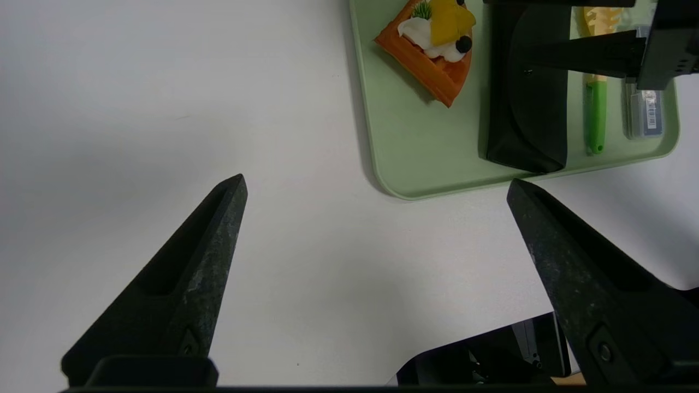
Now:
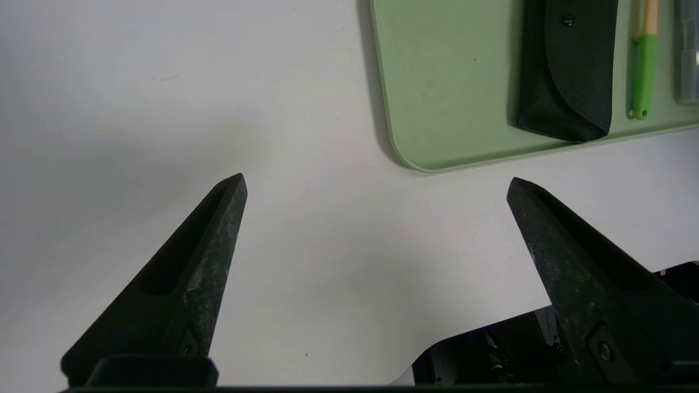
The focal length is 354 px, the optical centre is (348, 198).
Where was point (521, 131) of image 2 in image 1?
[491, 163]
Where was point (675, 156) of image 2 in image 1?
[631, 186]
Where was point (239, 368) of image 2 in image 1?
[236, 372]
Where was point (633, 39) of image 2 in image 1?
[587, 84]
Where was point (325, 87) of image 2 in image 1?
[318, 124]
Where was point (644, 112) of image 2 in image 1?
[600, 147]
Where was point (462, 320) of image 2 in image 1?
[440, 334]
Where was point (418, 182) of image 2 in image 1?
[399, 207]
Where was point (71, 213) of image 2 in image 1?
[94, 232]
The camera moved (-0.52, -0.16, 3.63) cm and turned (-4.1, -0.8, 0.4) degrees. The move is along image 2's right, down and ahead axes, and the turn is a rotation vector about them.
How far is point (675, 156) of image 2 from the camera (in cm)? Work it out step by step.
Match in image 1: (631, 186)
Lens distortion: small
With the camera's turn undone = (631, 186) rotated by (4.1, 0.8, -0.4) degrees = (641, 158)
Disparity in x = 641 - 675 = -34 px
Pixels from centre = 641 - 348 = 293 px
Depth = (focal length × move right - pixels from centre × move ahead) / disparity = (354 × (-0.52) - 293 × 3.63) / (-34) = (-184.08 - 1063.59) / (-34) = -1247.67 / (-34) = 36.7 cm
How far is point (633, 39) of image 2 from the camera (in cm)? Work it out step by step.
Match in image 1: (587, 84)
Lens distortion: small
With the camera's turn undone = (587, 84) rotated by (4.1, 0.8, -0.4) degrees = (600, 52)
Disparity in x = 600 - 633 = -33 px
Pixels from centre = 600 - 348 = 252 px
Depth = (focal length × move right - pixels from centre × move ahead) / disparity = (354 × (-0.52) - 252 × 3.63) / (-33) = (-184.08 - 914.76) / (-33) = -1098.84 / (-33) = 33.3 cm
